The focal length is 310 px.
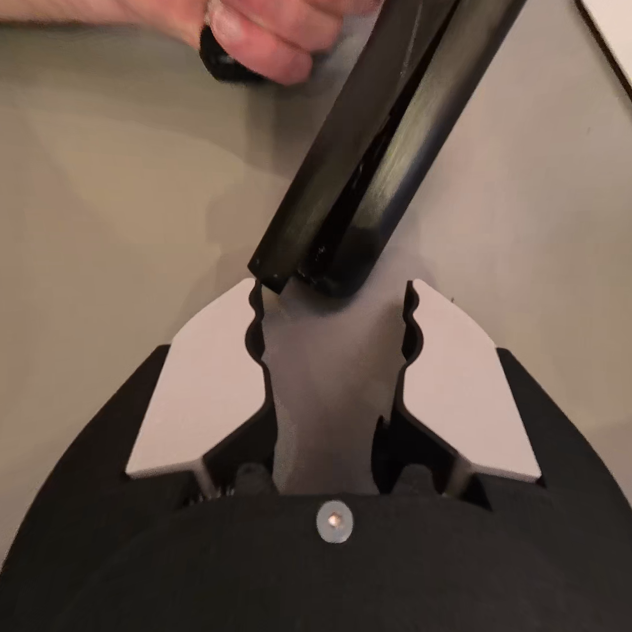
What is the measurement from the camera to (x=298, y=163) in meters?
0.167

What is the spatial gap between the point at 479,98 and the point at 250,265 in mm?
155

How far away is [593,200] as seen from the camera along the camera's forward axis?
14.7 cm

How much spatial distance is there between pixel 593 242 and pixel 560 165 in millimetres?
44

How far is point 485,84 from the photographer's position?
16.2cm

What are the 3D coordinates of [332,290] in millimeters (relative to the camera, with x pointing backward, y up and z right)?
(-133, 11, 7)

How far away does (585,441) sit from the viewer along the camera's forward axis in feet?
0.210

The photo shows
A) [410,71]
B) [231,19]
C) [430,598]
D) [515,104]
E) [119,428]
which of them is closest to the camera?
[430,598]

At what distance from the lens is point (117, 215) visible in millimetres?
174

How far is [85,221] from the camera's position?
0.574 ft

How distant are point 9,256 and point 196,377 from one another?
169 millimetres

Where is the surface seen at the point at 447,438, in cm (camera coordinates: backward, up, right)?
(-6.6, -2.5, 2.8)

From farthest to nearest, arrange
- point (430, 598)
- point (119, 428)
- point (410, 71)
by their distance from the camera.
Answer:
point (410, 71)
point (119, 428)
point (430, 598)

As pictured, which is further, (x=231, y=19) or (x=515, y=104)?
(x=515, y=104)

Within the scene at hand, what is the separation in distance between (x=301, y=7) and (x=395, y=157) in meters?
0.081

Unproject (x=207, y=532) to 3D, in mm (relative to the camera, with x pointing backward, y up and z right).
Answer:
(-50, -33, -16)

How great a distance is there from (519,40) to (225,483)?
0.823ft

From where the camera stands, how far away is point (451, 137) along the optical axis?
6.28 inches

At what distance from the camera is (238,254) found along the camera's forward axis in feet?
0.536

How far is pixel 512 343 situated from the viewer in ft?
0.467

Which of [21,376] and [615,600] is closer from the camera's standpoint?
[615,600]

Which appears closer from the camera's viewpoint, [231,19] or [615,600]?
[615,600]
